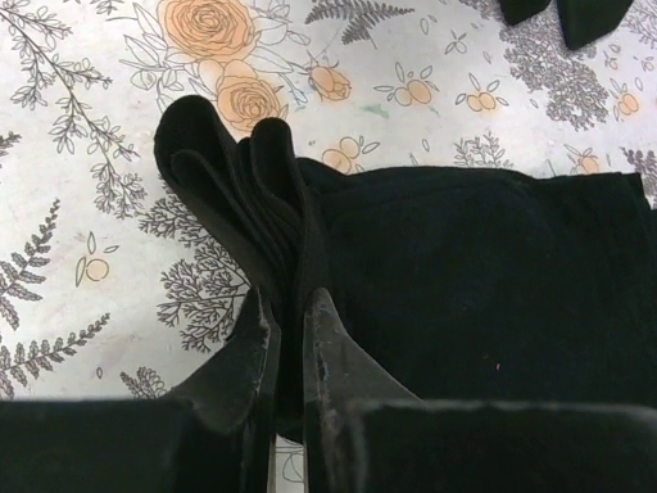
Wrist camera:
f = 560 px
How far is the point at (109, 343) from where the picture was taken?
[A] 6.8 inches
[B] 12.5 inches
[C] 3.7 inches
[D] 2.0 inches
[A]
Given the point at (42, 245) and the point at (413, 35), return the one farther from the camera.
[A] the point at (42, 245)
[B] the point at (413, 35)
[B]
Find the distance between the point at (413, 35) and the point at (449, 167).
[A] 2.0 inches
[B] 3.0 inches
[B]
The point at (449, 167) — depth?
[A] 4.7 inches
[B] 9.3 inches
[B]
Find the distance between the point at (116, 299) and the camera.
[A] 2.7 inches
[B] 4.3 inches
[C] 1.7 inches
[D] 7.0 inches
[D]
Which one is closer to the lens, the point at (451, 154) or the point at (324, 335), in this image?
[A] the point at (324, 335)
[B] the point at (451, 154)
[A]
